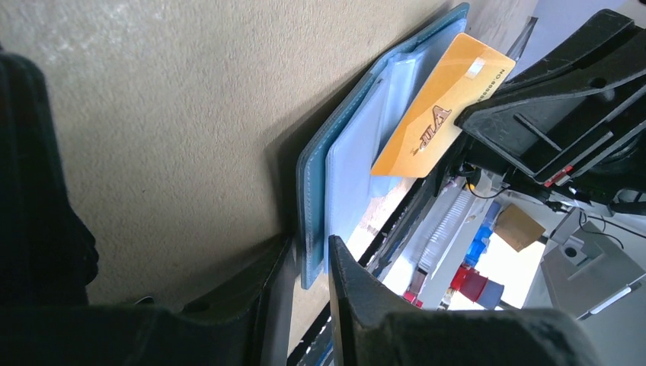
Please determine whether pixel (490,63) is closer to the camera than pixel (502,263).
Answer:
yes
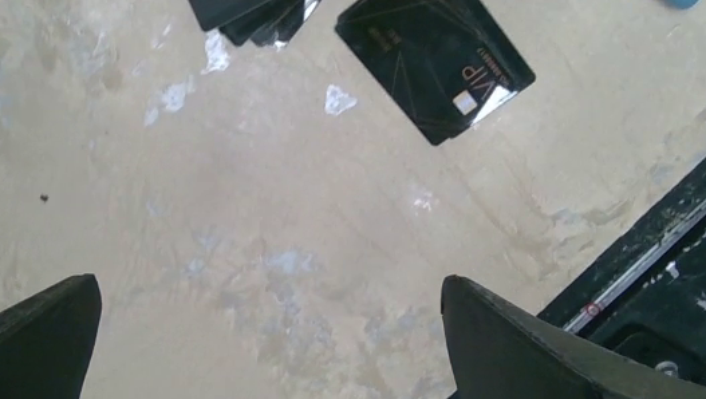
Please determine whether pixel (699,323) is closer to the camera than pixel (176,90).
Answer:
no
